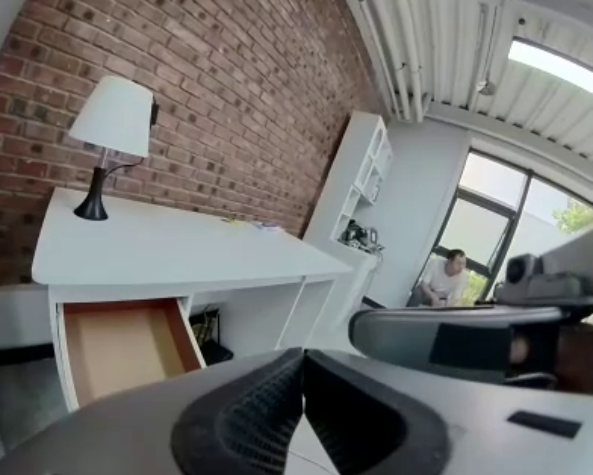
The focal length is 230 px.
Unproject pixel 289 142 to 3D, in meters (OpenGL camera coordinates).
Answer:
(-0.048, 0.654, -1.505)

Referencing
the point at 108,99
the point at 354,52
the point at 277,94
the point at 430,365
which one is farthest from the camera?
the point at 354,52

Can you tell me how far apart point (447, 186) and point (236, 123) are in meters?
2.683

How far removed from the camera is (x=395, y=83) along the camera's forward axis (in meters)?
2.126

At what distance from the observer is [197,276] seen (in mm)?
489

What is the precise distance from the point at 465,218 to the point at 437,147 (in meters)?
1.046

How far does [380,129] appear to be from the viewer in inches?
74.04

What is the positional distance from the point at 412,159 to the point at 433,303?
1842mm

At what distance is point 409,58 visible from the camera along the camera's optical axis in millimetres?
1573

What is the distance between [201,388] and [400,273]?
10.128ft

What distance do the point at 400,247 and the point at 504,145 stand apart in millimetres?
1961

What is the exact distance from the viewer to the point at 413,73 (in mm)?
1737

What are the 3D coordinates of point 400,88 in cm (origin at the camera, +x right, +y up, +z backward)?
(111.9, 161.9, -208.1)

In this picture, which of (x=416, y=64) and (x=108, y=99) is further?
(x=416, y=64)

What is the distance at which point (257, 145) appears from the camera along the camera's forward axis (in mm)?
1289

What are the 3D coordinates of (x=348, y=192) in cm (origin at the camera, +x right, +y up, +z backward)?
(44.6, 38.3, -189.9)

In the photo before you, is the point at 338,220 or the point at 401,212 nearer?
the point at 338,220

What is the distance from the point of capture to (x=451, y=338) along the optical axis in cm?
8.2

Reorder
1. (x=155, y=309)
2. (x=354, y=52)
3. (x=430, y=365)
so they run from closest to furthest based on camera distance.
(x=430, y=365) → (x=155, y=309) → (x=354, y=52)

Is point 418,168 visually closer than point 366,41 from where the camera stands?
No

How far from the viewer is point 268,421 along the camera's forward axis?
0.072m

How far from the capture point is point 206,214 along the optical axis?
119.7 cm

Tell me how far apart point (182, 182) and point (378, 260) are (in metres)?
2.017
